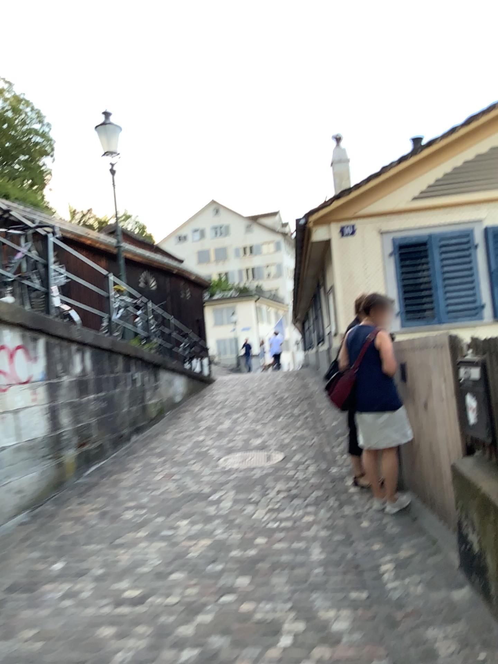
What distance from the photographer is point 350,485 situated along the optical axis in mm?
4605

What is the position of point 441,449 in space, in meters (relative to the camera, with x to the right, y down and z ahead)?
(1.09, 0.70, 3.12)

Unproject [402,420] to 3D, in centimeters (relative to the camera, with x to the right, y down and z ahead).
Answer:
(114, 70, 407)

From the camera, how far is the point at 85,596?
2982mm

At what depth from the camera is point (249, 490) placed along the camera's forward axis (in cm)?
470

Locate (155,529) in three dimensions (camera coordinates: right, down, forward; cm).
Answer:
(-66, 146, 395)

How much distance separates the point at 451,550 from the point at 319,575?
76 cm

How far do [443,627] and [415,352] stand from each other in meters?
1.77

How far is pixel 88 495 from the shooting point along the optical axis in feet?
16.2

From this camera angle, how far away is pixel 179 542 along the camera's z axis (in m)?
3.68

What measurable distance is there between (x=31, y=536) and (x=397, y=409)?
110 inches

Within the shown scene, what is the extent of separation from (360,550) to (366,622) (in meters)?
0.81

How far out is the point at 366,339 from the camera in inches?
160

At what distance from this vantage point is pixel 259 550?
347cm

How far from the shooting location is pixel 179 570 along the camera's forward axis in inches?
128

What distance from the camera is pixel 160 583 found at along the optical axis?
10.1 feet
